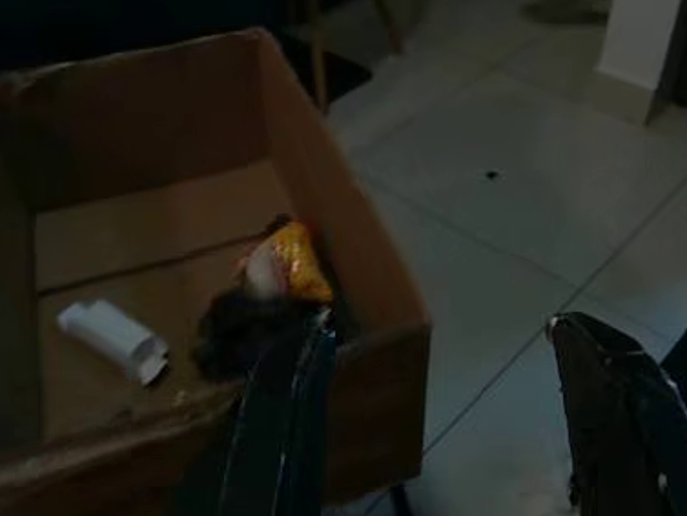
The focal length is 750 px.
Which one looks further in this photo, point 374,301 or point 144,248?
point 144,248

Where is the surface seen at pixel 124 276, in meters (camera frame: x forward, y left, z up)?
(0.733, 0.211, -0.017)

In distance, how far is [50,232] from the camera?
0.783m

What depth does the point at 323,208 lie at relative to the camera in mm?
678

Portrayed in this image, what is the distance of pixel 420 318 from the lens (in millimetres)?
486

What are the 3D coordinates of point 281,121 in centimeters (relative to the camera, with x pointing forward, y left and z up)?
(76.6, 6.4, 14.1)

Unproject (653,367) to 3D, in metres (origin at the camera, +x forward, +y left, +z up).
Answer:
(0.088, -0.037, -0.013)

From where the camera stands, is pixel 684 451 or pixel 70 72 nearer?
pixel 684 451

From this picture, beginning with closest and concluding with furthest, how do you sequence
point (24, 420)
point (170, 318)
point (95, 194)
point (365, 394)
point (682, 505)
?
1. point (682, 505)
2. point (365, 394)
3. point (24, 420)
4. point (170, 318)
5. point (95, 194)

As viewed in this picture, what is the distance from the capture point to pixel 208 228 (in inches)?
30.46

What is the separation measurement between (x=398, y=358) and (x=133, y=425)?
159 millimetres

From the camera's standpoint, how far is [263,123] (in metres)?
0.827

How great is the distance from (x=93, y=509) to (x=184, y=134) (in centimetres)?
45.1

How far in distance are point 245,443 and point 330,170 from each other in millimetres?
562

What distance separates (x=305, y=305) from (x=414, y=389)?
6.70 inches

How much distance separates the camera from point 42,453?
1.349 ft

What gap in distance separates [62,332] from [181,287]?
112mm

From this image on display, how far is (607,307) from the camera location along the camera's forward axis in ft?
3.796

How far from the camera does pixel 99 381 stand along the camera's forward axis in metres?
0.647

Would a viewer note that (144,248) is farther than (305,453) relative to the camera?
Yes

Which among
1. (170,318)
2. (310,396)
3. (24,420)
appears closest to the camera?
(310,396)

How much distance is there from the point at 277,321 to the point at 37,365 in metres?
0.220

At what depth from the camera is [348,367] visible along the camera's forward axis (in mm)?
448
